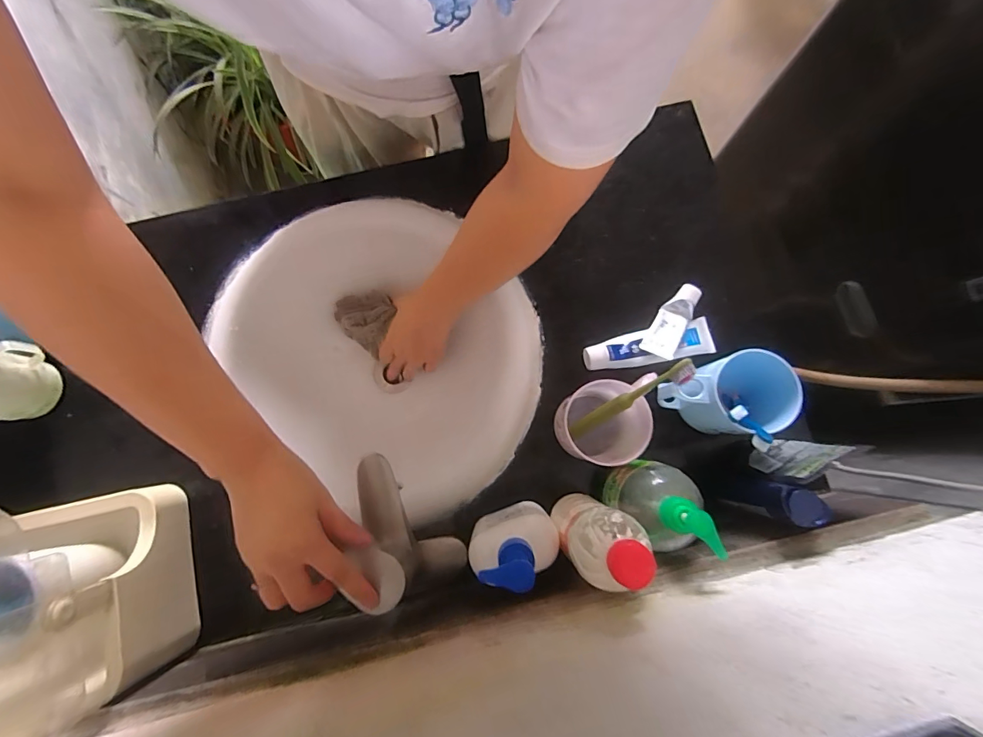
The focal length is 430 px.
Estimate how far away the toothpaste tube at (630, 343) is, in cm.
52.7
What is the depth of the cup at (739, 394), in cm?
46.6
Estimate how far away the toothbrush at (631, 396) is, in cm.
42.6
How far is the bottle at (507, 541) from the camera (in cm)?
42.1
